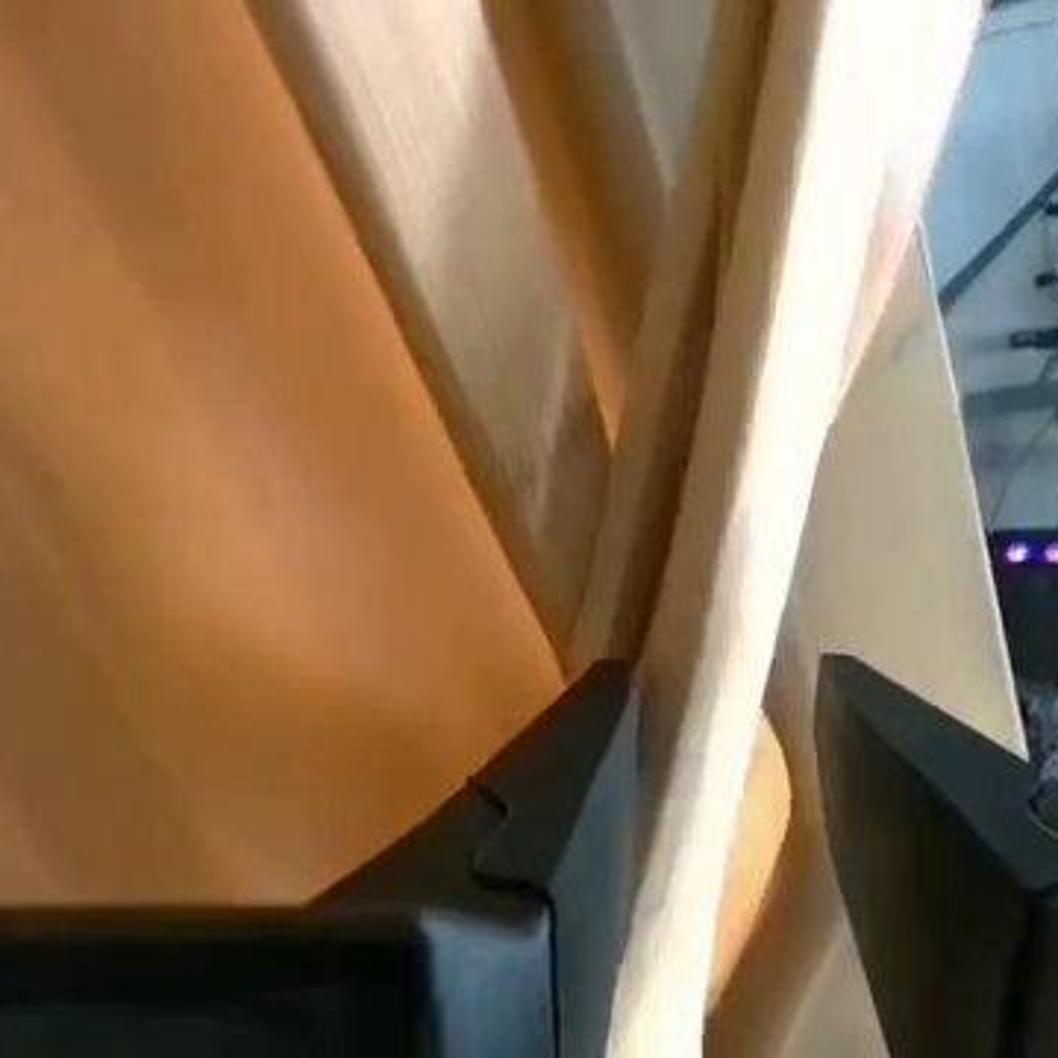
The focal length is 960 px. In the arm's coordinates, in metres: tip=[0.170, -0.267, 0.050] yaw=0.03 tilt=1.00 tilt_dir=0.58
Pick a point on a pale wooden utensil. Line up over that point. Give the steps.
Pale wooden utensil: at (718, 442)
Going straight down, the gripper lands at: (383, 666)
Gap right in the picture ≈ -0.014 m, after correcting for the viewing angle (in raw pixels, the point is right of the landing spot)
Gap up in the picture ≈ 0.025 m
Picture right, in the arm's axes = (cos(yaw), sin(yaw)) = (cos(0.03), sin(0.03)) = (1.000, 0.030)
Picture up, in the arm's axes = (-sin(yaw), cos(yaw)) = (-0.030, 1.000)
Move = gap right × picture right + gap up × picture up = -0.014 × (1.000, 0.030) + 0.025 × (-0.030, 1.000) = (-0.015, 0.025) m
Target = tip + move = (0.170, -0.267) + (-0.015, 0.025) = (0.155, -0.242) m
Distance to move = √((-0.015)² + 0.025²) = 0.029 m
Lined up before the move (within 0.02 m)? 0.029 ≥ 0.02, so no
